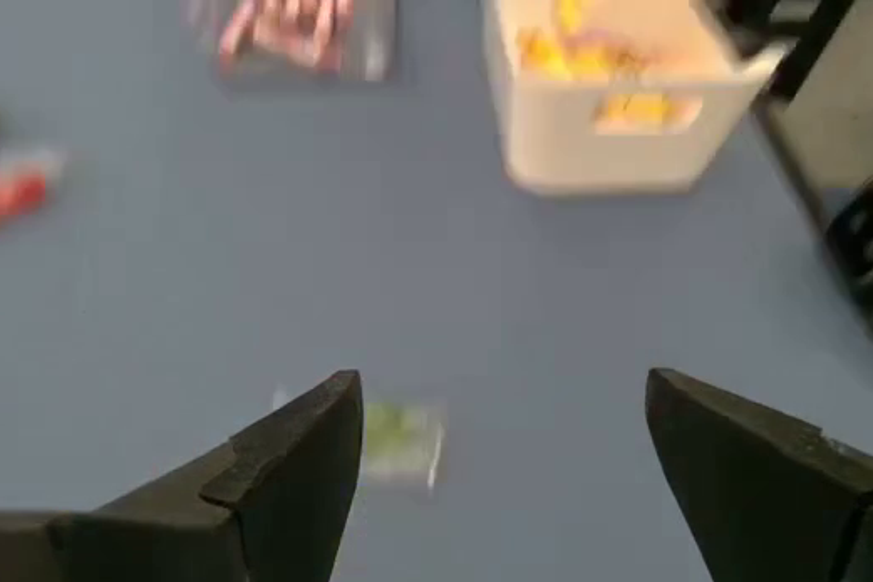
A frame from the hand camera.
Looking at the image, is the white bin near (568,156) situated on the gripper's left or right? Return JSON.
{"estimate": "right"}

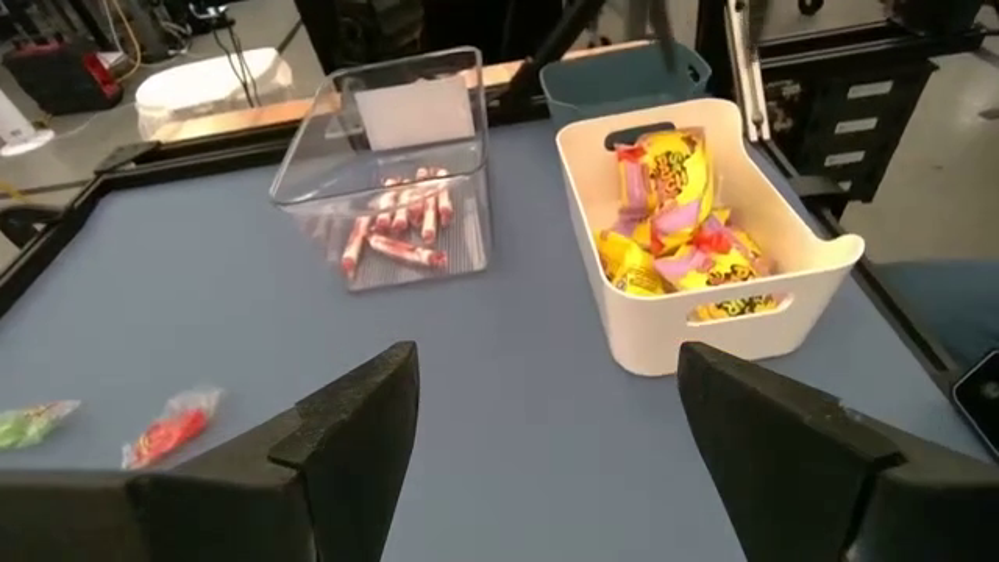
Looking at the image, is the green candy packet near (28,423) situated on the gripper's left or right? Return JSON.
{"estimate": "left"}

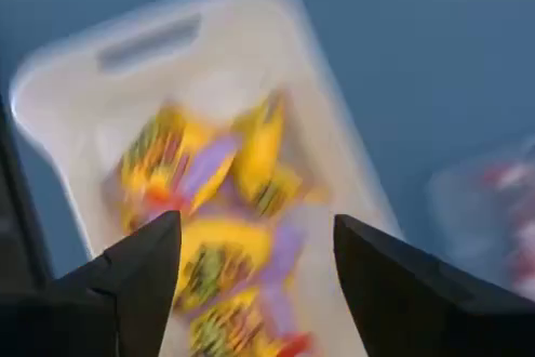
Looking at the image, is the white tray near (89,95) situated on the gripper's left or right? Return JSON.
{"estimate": "left"}

